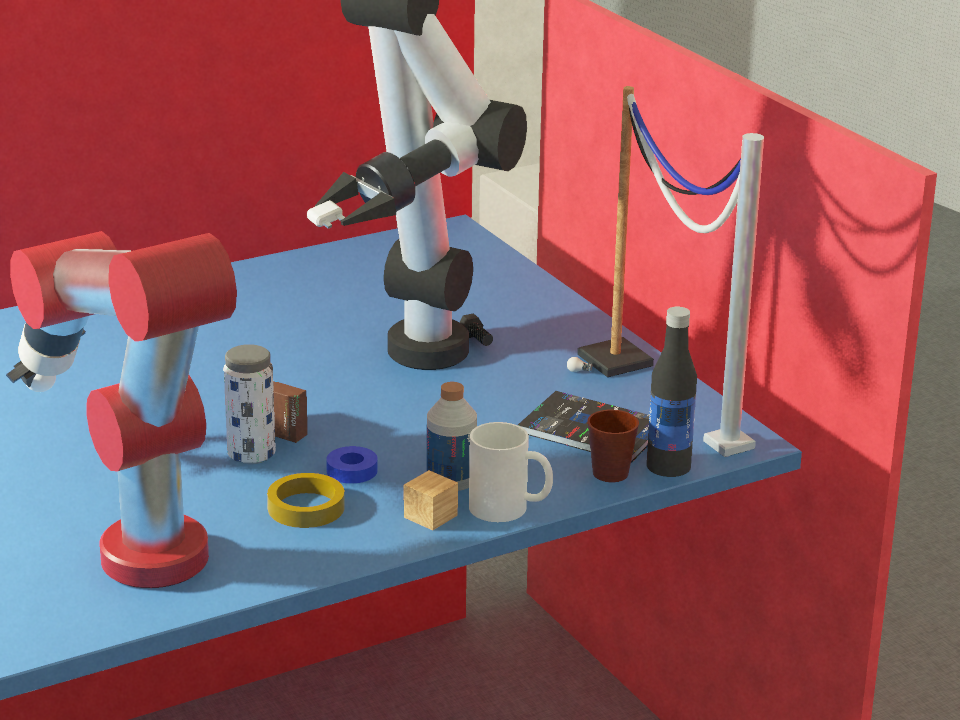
How far back from the lens is pixel (136,446), in meters? Just the number.

2.46

Measure the cube at (430,500) to the bolt at (476,329), straight line. (Unit: meters) Just the number.

0.54

Is the mug at (502,472) out past 6 m from the camera? True or false?

False

Estimate depth: pixel (424,3). (Unit: meters) Just the number.

2.77

Pixel (198,558) vs the bolt at (476,329): is the first one farther from the camera? True or false?

False

Is the bottle at (672,401) nearer to the camera than pixel (446,575), or the other way round?

bottle at (672,401)

How far off is the cube at (430,500) from whoever took this picture, in meters? Just the number.

2.66

